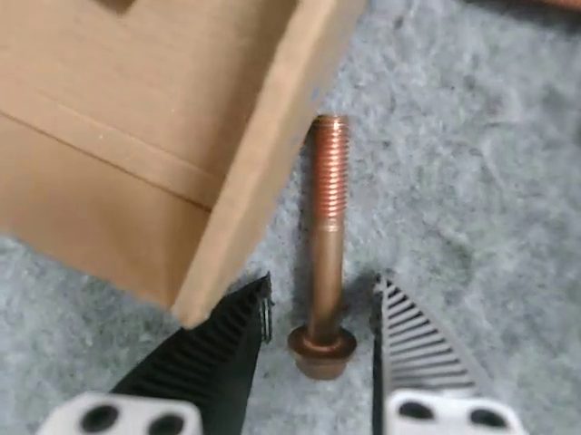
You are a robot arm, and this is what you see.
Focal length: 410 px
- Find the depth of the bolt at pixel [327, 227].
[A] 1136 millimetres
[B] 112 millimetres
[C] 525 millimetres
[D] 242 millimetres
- B
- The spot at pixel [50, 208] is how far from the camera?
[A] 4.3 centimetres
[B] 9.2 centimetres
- B
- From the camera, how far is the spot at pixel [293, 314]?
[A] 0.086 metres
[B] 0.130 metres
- B
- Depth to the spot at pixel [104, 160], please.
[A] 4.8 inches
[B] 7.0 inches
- A
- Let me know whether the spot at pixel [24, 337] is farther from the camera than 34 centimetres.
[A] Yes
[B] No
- B
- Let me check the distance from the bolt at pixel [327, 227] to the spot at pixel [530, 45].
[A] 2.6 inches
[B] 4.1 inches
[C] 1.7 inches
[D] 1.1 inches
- A
